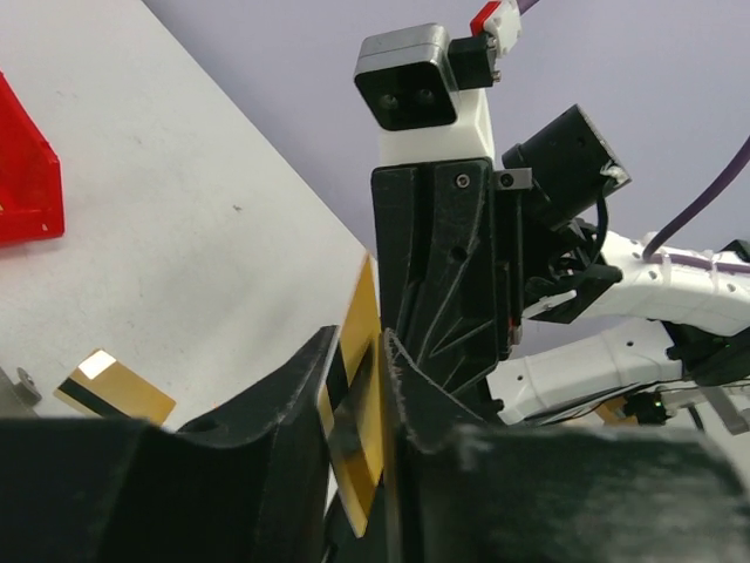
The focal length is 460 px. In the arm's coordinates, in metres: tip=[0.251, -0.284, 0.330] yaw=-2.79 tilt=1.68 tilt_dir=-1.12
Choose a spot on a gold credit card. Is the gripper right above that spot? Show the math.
Gold credit card: pixel (349, 389)
Spot straight below the gripper: (55, 562)
Gap right in the image ≈ -0.004 m
Gap up in the image ≈ -0.022 m (measured in the arm's xy plane; from this camera angle, the point appears above the landing spot)
Image right, in the arm's axes = (cos(yaw), sin(yaw)) = (cos(-2.79), sin(-2.79)) = (-0.939, -0.344)
Image up, in the arm's axes = (-sin(yaw), cos(yaw)) = (0.344, -0.939)
Move = gap right × image right + gap up × image up = -0.004 × (-0.939, -0.344) + (-0.022) × (0.344, -0.939) = (-0.004, 0.022) m
New position = tip + move = (0.251, -0.284) + (-0.004, 0.022) = (0.247, -0.262) m
Distance to move = √((-0.004)² + 0.022²) = 0.022 m
Lined up (within 0.02 m)? 0.022 ≥ 0.02, so no
